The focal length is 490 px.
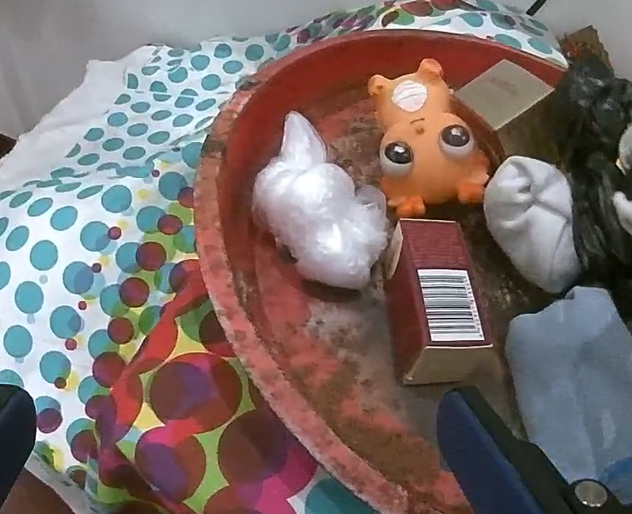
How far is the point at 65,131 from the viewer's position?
49.2 centimetres

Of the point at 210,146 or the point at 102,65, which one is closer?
the point at 210,146

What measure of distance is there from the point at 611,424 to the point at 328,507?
110 millimetres

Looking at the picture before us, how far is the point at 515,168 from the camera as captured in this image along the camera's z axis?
198 millimetres

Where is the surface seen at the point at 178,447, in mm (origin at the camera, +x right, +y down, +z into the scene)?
(-48, 70, 163)

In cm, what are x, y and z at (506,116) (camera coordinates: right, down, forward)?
(9.1, -6.4, 21.0)

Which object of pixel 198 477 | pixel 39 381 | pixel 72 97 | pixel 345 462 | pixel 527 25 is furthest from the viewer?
pixel 72 97

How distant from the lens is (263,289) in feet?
0.689

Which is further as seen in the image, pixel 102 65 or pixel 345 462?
pixel 102 65

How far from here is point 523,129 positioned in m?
0.212

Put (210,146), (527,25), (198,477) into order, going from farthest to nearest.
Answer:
1. (527,25)
2. (210,146)
3. (198,477)

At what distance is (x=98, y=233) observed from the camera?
0.346m

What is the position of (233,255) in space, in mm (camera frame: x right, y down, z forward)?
(-35, -1, 205)

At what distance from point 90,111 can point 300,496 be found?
51.6cm

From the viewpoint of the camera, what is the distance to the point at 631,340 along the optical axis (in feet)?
0.514

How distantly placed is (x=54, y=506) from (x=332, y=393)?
73.5 centimetres

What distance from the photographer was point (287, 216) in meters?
0.197

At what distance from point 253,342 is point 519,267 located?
0.121 m

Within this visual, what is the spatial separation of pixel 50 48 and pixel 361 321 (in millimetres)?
829

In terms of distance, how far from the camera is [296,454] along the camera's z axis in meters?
0.167

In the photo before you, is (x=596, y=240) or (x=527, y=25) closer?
(x=596, y=240)

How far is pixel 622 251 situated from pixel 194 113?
1.523 feet

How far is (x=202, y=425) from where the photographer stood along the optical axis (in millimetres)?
169
